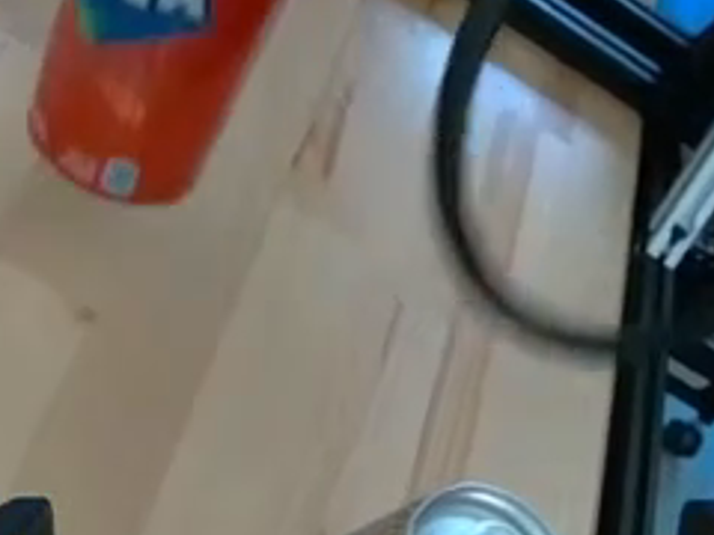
Query: Determine whether pixel (x=709, y=7) is positioned at a distance of less than 500 mm from the camera. Reply YES or NO.
Result: NO.
Query: Straight-line distance, pixel (x=420, y=233) to pixel (x=310, y=22) (millimeters)? Tell me briefly.
Result: The vector from pixel (x=420, y=233) to pixel (x=310, y=22) has a length of 124 mm.
Query: Compute the depth of pixel (x=108, y=393) in camera coordinates. Give it in millimeters. Tell me briefly.
Result: Pixel (x=108, y=393) sits 339 mm from the camera.
